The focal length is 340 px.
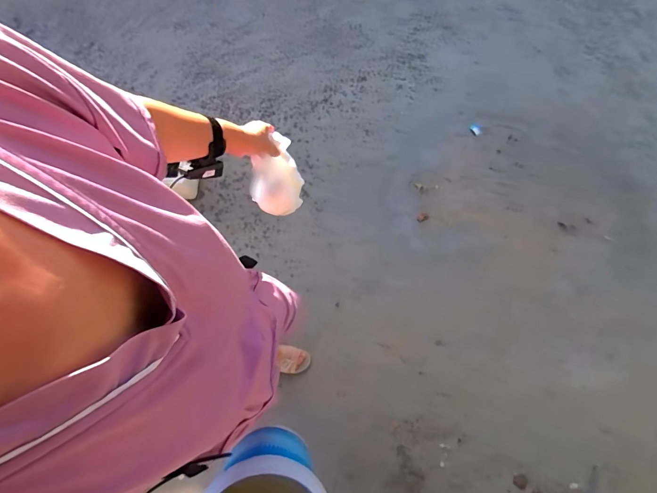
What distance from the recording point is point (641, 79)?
1609mm

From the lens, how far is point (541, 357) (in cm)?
127.0

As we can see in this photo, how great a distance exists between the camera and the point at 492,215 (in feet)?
4.781

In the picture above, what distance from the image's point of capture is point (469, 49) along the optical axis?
1.720 metres

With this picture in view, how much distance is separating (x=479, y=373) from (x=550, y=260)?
0.559 meters

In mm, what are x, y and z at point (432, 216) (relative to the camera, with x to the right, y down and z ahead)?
(451, -131, 1451)

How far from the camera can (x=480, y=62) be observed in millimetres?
1689

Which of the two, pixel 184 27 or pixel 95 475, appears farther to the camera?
pixel 184 27

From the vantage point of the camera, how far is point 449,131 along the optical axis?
5.153 ft

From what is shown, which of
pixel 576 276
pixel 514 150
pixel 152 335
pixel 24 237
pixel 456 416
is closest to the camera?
pixel 24 237

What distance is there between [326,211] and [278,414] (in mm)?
802

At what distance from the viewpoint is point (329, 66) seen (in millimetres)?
1655

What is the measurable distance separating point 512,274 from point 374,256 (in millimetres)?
561

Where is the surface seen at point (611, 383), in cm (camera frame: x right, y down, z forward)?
(98.3, 47.5, 116.7)

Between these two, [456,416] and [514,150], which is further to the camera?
[514,150]

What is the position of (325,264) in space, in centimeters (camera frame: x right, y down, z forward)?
(-1.3, 7.3, 139.3)

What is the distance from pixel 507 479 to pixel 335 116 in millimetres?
1590

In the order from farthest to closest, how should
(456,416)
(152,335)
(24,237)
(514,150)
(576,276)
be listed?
1. (514,150)
2. (576,276)
3. (456,416)
4. (152,335)
5. (24,237)

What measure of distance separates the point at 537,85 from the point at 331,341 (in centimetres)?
153.3

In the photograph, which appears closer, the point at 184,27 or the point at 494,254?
the point at 494,254

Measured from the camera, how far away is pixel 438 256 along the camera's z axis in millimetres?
1396

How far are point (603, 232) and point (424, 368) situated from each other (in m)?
0.956

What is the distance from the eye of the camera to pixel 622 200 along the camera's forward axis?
57.21 inches
